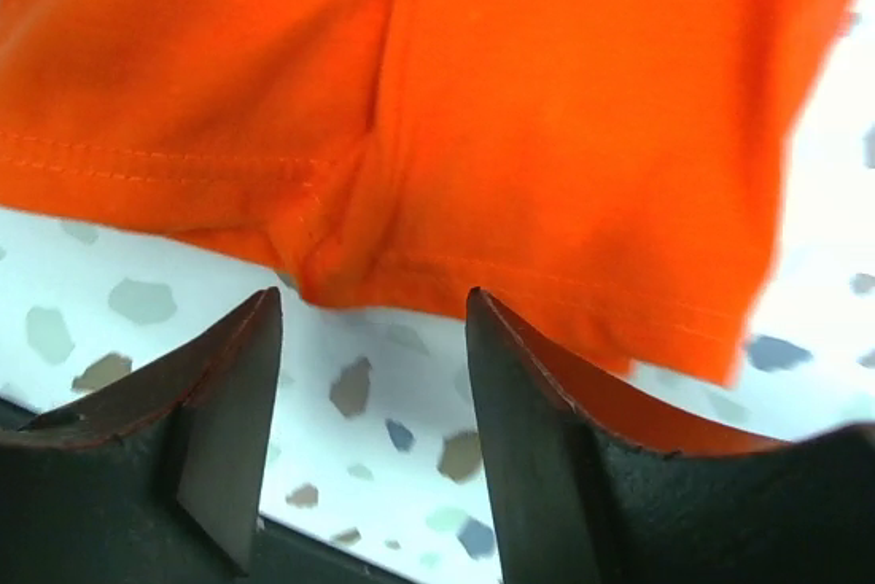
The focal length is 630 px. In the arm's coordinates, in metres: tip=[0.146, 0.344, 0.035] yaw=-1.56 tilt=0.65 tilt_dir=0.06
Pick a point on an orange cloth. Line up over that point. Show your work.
Orange cloth: pixel (395, 72)
Going straight down, the gripper lands at: (375, 285)
Error right in the image: about 0.006 m
Error up in the image: about 0.054 m
Image right, in the arm's axes = (cos(yaw), sin(yaw)) = (cos(-1.56), sin(-1.56)) = (0.011, -1.000)
Image up, in the arm's axes = (-sin(yaw), cos(yaw)) = (1.000, 0.011)
Move = error right * image right + error up * image up = 0.006 * (0.011, -1.000) + 0.054 * (1.000, 0.011) = (0.054, -0.005) m
New position = tip + move = (0.146, 0.344) + (0.054, -0.005) = (0.200, 0.339) m
Length of the move = sqrt(0.054^2 + (-0.005)^2) = 0.054 m
Lined up before the move (within 0.02 m)? 0.054 >= 0.02, so no
